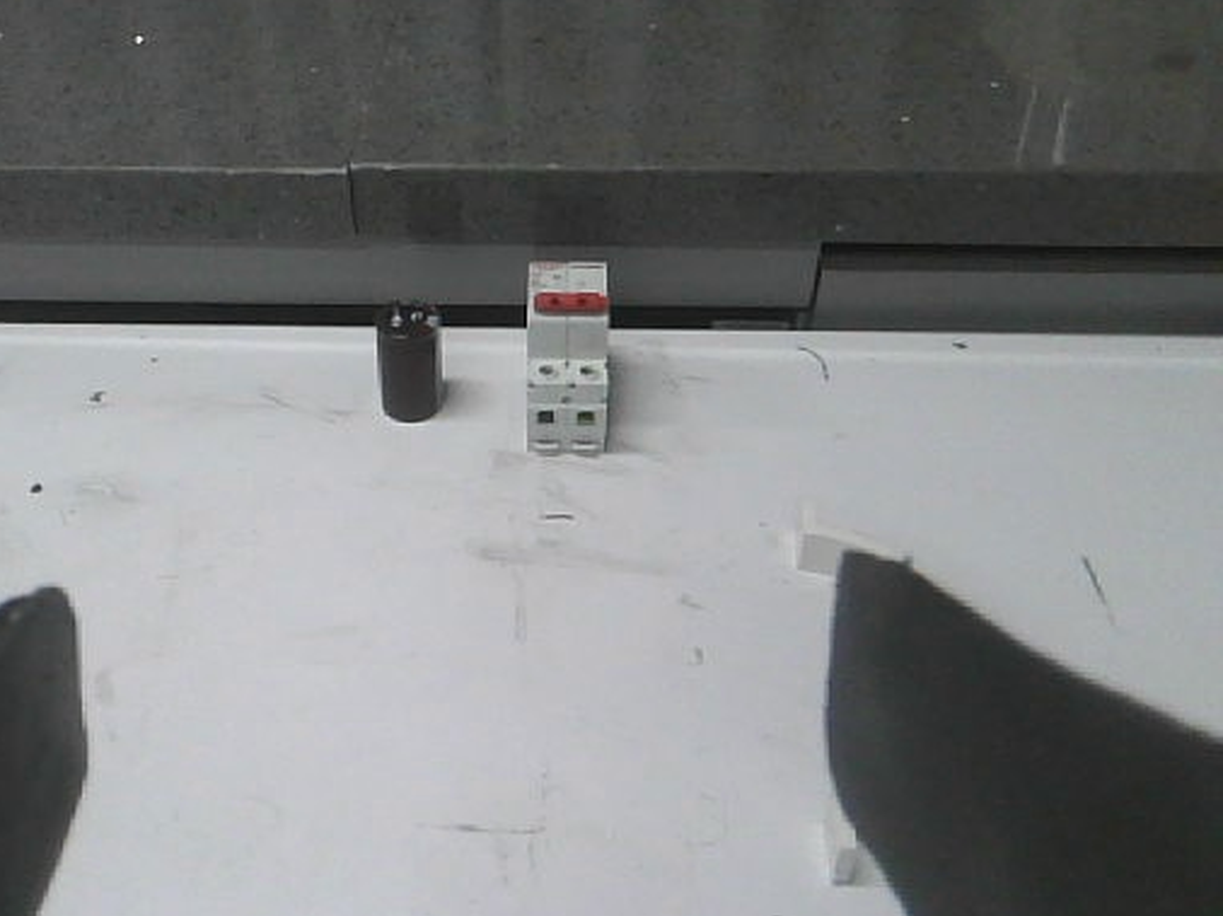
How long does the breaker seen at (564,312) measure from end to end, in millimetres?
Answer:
86 mm
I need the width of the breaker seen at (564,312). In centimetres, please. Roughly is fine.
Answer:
4 cm
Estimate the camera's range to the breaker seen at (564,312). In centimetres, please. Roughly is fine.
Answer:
52 cm
